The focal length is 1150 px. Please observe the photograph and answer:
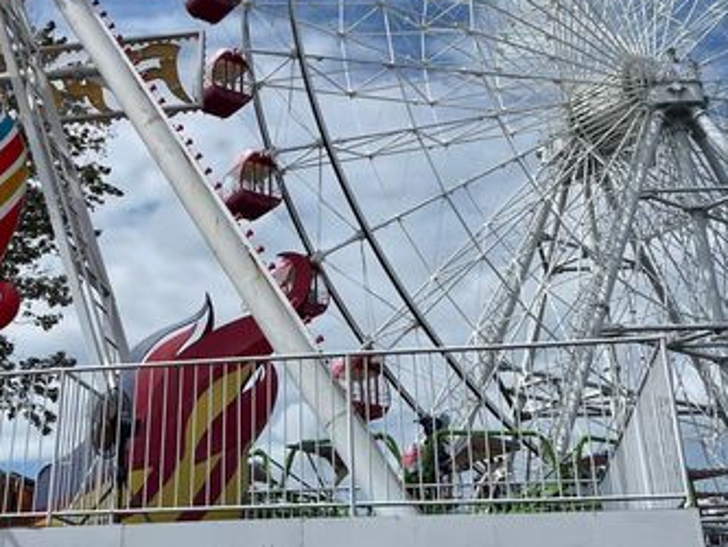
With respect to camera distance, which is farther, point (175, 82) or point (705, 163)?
point (705, 163)

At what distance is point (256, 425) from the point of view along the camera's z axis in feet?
29.3

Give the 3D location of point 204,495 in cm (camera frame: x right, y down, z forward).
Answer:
(-121, 166, 875)

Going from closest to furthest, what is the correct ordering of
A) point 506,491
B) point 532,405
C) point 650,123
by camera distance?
point 506,491 < point 532,405 < point 650,123

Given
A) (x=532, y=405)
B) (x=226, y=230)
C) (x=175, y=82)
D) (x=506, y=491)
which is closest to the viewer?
(x=506, y=491)

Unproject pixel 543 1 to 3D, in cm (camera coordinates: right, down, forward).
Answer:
(321, -488, 2049)

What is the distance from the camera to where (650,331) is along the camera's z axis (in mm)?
18929

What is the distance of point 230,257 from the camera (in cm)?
1045

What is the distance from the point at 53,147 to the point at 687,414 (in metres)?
13.9

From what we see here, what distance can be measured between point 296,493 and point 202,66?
1007 cm

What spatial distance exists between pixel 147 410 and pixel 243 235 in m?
2.52

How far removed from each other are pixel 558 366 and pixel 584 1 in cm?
935

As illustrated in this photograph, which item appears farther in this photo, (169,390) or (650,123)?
(650,123)

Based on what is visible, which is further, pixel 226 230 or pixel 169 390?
pixel 226 230

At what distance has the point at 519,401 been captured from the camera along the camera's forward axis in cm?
1092

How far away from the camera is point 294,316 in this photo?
32.9 ft

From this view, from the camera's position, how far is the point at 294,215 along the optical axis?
59.7 feet

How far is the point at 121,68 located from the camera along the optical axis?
11526mm

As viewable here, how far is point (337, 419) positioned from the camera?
8.94 m

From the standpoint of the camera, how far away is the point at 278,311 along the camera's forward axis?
396 inches

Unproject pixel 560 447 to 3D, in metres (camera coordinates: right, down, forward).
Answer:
(1.47, 1.30, 8.92)

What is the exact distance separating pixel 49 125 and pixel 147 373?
5352 mm

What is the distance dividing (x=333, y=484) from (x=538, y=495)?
140 centimetres
